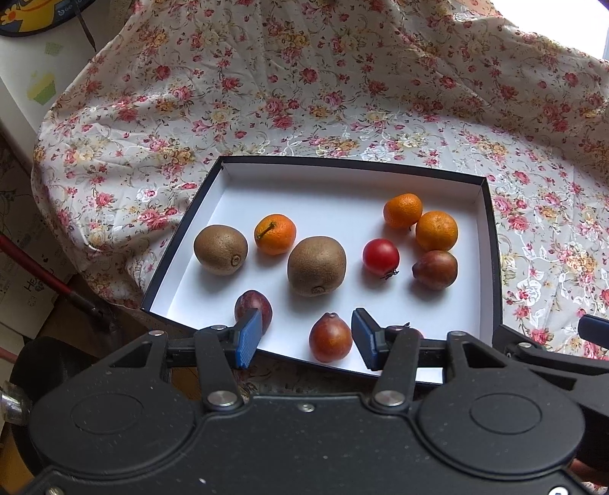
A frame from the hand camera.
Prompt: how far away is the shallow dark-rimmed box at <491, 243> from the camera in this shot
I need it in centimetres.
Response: 23.1 centimetres.

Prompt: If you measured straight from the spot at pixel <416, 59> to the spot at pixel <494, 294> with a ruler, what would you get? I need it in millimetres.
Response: 365 millimetres.

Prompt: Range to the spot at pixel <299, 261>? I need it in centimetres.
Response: 24.5 centimetres.

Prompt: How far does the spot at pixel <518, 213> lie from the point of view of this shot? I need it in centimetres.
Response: 27.7 centimetres.

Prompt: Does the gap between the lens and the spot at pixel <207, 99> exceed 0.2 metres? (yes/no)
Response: Yes.

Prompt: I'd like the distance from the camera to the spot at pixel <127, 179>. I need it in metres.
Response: 0.350 metres.

